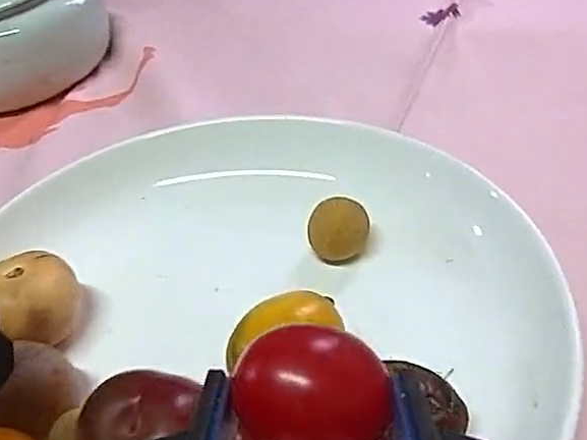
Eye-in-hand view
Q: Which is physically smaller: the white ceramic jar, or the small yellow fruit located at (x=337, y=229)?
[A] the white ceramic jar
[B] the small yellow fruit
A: [B]
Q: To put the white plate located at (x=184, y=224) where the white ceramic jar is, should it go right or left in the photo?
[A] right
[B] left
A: [B]
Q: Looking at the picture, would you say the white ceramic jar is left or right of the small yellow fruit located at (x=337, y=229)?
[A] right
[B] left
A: [B]
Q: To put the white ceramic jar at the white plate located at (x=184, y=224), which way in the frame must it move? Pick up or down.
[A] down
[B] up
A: [A]
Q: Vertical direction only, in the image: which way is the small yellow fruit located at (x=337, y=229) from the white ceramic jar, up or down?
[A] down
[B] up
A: [A]
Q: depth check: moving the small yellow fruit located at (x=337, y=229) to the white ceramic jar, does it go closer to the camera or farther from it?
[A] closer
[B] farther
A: [B]
